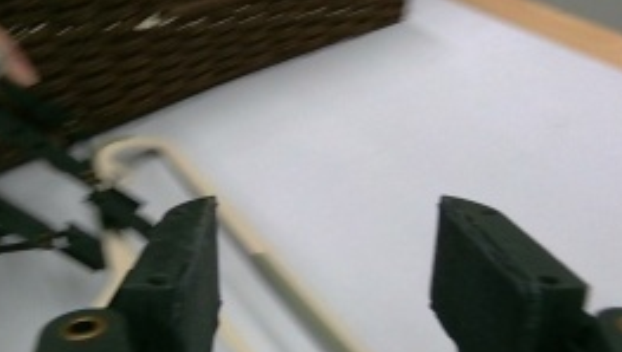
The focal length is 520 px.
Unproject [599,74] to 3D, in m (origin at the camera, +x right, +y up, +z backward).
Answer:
(0.221, 0.078, -0.411)

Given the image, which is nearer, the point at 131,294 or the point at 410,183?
the point at 131,294

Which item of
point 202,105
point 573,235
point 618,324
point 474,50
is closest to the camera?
point 618,324

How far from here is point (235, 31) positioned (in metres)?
0.39

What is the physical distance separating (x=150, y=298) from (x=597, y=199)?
0.31m

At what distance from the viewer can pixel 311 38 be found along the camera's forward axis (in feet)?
1.42

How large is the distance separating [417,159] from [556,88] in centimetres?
13.9

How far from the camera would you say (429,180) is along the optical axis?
1.067ft

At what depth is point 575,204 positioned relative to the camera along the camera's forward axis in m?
0.31

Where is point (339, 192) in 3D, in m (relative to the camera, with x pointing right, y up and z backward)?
(0.017, -0.010, -0.318)

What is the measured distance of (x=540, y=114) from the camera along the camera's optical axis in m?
0.37

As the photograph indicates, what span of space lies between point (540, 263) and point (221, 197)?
252 mm

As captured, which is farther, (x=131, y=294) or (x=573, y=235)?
(x=573, y=235)

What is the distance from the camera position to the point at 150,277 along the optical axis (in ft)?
0.24

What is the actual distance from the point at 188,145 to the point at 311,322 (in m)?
0.17

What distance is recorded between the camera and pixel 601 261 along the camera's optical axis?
27.6 centimetres

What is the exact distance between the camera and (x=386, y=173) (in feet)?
1.09

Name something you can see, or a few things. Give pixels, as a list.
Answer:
- hanger [173,159]
